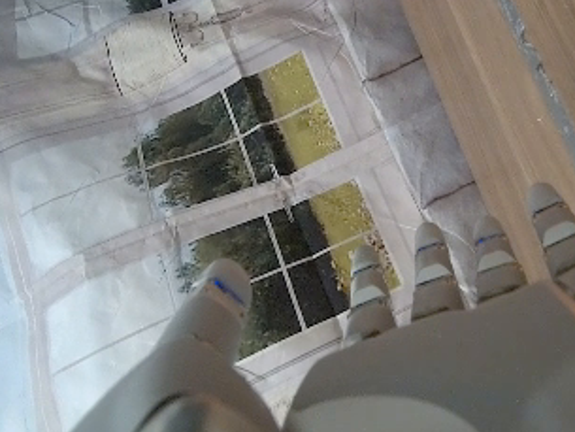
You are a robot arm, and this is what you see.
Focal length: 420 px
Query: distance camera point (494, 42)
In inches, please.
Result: 12.4 in.
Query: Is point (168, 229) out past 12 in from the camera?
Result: Yes.
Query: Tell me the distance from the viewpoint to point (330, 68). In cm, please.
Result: 59.6 cm.
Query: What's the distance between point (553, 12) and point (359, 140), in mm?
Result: 347 mm.
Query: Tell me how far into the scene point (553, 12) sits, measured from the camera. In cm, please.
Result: 22.0 cm.
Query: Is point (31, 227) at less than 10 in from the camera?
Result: No.
